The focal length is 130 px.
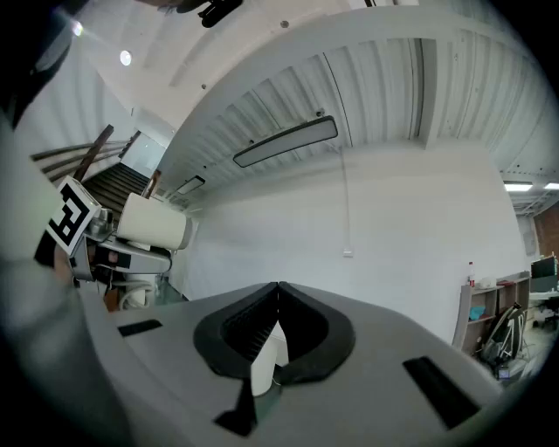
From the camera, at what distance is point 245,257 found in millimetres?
1541

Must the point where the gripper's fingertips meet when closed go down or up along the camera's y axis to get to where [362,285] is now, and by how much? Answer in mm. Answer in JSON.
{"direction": "down", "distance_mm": 435}

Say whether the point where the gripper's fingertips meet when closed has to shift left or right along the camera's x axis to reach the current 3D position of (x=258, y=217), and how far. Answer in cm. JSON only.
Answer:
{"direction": "left", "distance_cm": 26.7}

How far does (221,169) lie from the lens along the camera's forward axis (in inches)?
83.63

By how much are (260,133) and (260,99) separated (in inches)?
16.25

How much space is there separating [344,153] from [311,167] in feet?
1.391

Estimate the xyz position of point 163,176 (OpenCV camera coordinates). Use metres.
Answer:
(-2.519, -0.942, 2.231)

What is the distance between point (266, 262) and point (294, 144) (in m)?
1.186

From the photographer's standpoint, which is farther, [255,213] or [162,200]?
[162,200]

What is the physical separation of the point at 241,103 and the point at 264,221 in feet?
4.373

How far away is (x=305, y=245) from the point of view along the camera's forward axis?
47.41 inches

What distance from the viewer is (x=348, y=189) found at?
1170 mm

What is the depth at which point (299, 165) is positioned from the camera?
1645 mm

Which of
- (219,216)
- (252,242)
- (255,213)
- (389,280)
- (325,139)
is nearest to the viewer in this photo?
(389,280)

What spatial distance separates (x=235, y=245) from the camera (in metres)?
1.723

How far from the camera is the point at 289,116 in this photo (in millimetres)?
1159

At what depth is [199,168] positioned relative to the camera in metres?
2.125

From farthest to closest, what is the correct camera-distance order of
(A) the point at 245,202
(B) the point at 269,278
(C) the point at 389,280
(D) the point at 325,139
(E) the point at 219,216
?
(E) the point at 219,216 > (A) the point at 245,202 > (B) the point at 269,278 > (D) the point at 325,139 > (C) the point at 389,280

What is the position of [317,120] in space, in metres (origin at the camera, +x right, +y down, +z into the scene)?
(0.282, -0.758, 0.848)

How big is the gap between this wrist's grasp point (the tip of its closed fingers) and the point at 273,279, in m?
1.257

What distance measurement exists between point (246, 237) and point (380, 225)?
1.458 m

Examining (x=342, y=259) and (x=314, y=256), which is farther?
(x=314, y=256)

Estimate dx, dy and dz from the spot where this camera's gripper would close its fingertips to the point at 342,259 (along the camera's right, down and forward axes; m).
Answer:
(0.510, 0.265, 0.878)

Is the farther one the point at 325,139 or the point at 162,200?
the point at 162,200

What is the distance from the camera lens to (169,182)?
272.5 centimetres

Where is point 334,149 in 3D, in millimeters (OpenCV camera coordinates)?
(649, -855, 1424)

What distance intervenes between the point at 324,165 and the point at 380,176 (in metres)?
0.623
